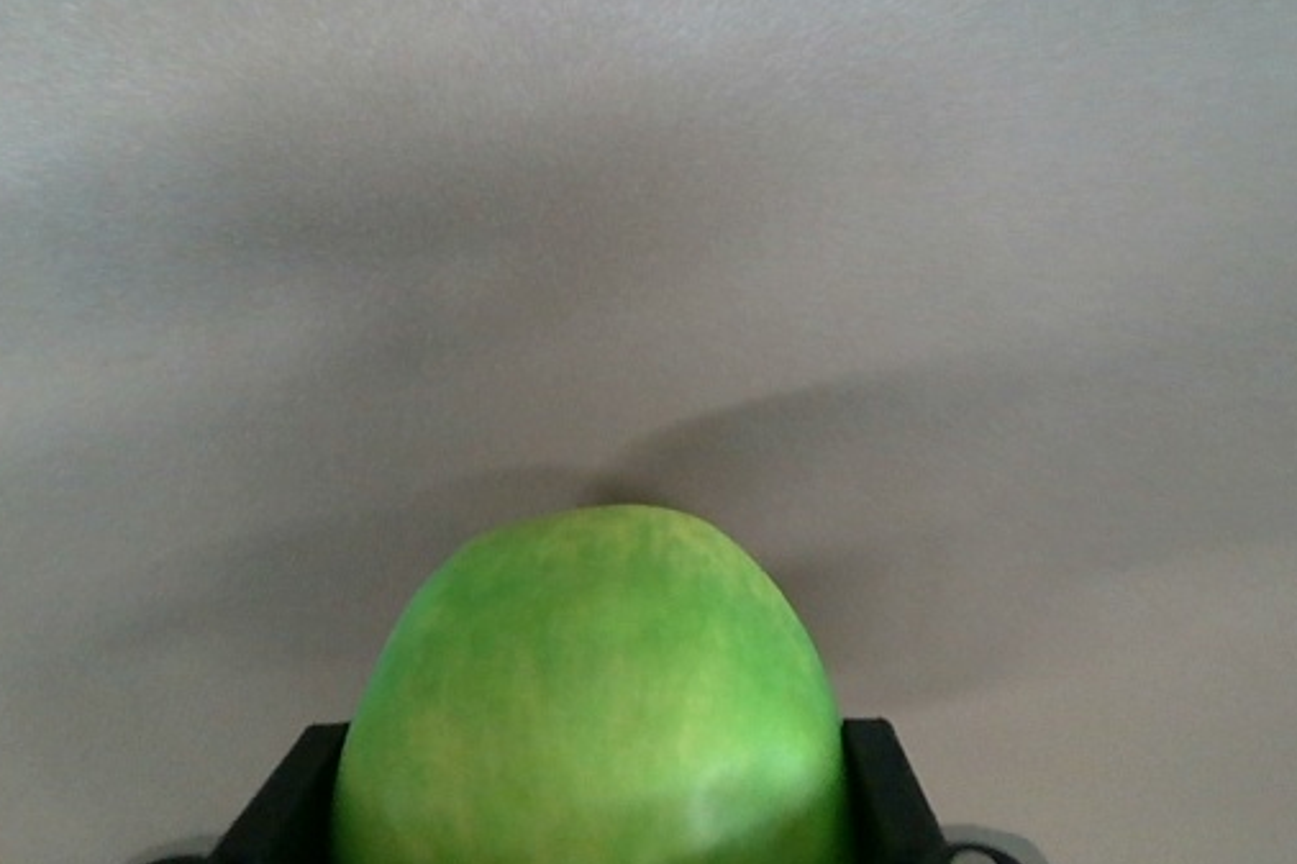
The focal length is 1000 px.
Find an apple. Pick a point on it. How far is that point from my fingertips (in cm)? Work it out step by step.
Where the fingertips would meet: pixel (599, 752), depth ≈ 16.4 cm
Apple: pixel (593, 783), depth ≈ 12.0 cm
Forward = object depth − fingertip depth = 12.0 − 16.4 = -4.4 cm
Right of the fingertips ≈ 0.2 cm
Down from the fingertips ≈ -1.2 cm
Distance = √(forward² + right² + down²) = √((-4.4)² + 0.2² + (-1.2)²) = 4.6 cm
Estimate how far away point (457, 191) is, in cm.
18.0
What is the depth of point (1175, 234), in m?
0.182
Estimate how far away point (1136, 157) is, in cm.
17.7
